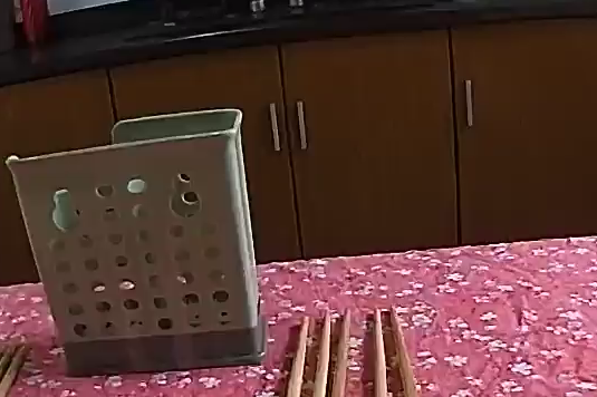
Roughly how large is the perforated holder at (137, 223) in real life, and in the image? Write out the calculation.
True size: about 15.4 cm
Edges: (122, 122), (149, 370)
Size in pixels = sqrt((149 - 122)^2 + (370 - 122)^2) = 249 px
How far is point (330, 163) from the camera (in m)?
1.53
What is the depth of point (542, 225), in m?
1.63
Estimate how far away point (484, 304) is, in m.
0.45
